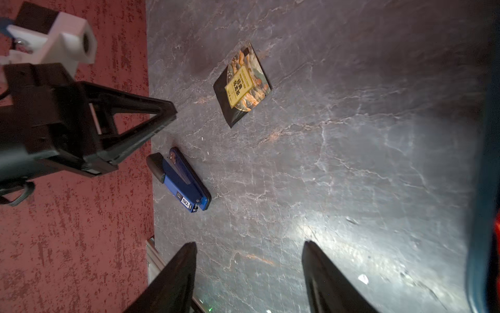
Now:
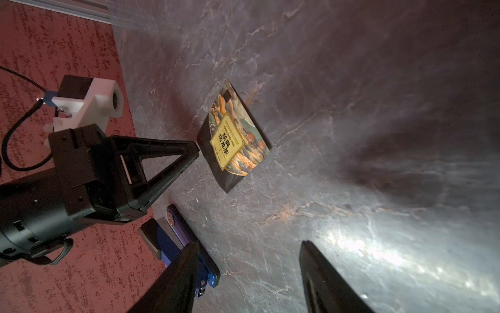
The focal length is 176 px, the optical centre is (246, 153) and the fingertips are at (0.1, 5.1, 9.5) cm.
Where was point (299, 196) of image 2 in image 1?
[285, 121]
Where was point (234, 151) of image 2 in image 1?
[245, 92]
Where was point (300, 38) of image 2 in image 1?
[301, 17]
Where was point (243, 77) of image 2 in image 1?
[260, 39]
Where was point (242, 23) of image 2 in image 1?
[267, 2]
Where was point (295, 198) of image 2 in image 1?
[282, 123]
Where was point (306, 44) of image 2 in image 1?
[305, 21]
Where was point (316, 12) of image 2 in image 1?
[313, 3]
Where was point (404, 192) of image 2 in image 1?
[342, 109]
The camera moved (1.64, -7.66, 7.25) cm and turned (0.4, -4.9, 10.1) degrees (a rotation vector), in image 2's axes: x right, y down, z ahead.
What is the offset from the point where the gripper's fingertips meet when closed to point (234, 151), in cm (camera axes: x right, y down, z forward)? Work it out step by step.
Match in image 1: (245, 92)
Lens distortion: small, but non-square pixels can throw off triangulation
Depth by eye: about 17.5 cm
Right of the camera = (x - centre x) * depth / focal length = (234 - 246) * 17.5 / 176 = -1.2 cm
Down from the camera = (y - centre y) * depth / focal length = (151 - 153) * 17.5 / 176 = -0.2 cm
Offset = (right, down, depth) - fingertips = (-1.2, -0.2, 17.5) - (0.1, 5.1, 9.5) = (-1.3, -5.3, 8.0) cm
Between the fingers? no
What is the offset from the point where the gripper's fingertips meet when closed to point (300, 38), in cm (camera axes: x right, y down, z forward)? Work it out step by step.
Match in image 1: (301, 17)
Lens distortion: small, but non-square pixels can throw off triangulation
Depth by eye: about 11.6 cm
Right of the camera: about 3.6 cm
Down from the camera: about -7.0 cm
Offset = (right, down, depth) - fingertips = (3.6, -7.0, 11.6) - (0.1, 5.1, 9.5) = (3.5, -12.1, 2.1) cm
Between the fingers? no
